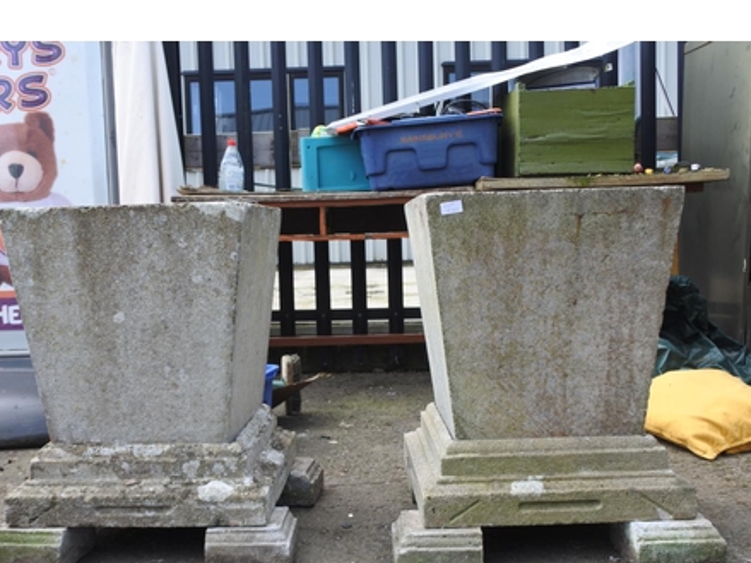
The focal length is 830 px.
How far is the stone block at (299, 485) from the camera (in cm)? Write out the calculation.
Edge pixels: (301, 456), (301, 508)
Real size ≈ 20.3 cm
Size in pixels = 508 − 456 = 52 px
Distance = focal length × real size / size in pixels = 830 × 20.3 / 52 = 324.0 cm
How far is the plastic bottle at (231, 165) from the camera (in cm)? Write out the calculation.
Edge pixels: (233, 137), (230, 192)
Real size ≈ 35.5 cm
Size in pixels = √((233 − 230)² + (192 − 137)²) = 55 px
Distance = focal length × real size / size in pixels = 830 × 35.5 / 55 = 535.7 cm
